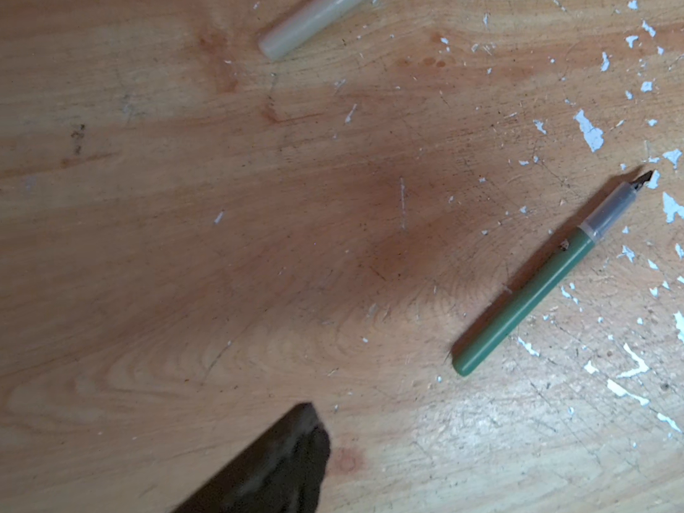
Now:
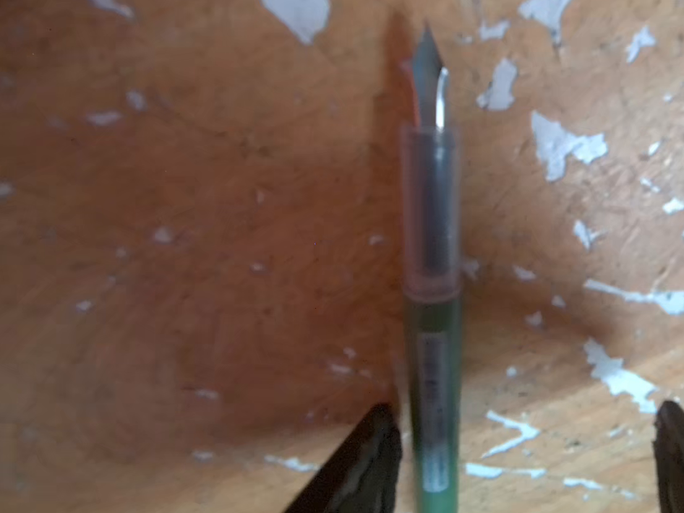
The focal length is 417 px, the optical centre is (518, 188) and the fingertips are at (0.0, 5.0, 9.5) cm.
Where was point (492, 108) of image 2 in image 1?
[649, 187]
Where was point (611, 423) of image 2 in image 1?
out of view
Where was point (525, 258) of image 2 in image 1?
[653, 257]
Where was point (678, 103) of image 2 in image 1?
out of view
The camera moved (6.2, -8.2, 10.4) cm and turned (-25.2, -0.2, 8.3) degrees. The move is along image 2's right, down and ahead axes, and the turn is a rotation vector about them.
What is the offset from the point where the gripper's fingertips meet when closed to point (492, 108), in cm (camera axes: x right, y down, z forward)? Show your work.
Match in image 1: (649, 187)
Lens distortion: small
Without the rotation = (649, 187) rotated by (25.2, 0.2, -8.3) degrees = (650, -32)
Disparity in x = 650 - 492 = 158 px
Pixels from centre = 650 - 518 = 132 px
Depth = (focal length * move right - pixels from centre * move ahead) / disparity = (417 * 6.2 - 132 * 10.4) / 158 = (2585.4 - 1372.8) / 158 = 1212.6 / 158 = 7.7 cm
Right of the camera = (x - centre x) * depth / focal length = (492 - 518) * 7.7 / 417 = -0.5 cm
Down from the camera = (y - centre y) * depth / focal length = (108 - 188) * 7.7 / 417 = -1.5 cm
From the fingertips = (right, down, depth) - fingertips = (-0.5, -1.5, 7.7) - (0.0, 5.0, 9.5) = (-0.5, -6.5, -1.8) cm
Would the fingertips close on that exact spot? no
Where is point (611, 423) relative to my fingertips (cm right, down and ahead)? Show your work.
Match in image 1: out of view, so can't triangulate
Estimated depth: about 11.5 cm
Right of the camera: about 2.6 cm
Down from the camera: about 6.1 cm
From the fingertips = (right, down, depth) - fingertips = (2.6, 6.1, 11.5) - (0.0, 5.0, 9.5) = (2.6, 1.1, 2.0) cm
Would the fingertips close on that exact spot? no
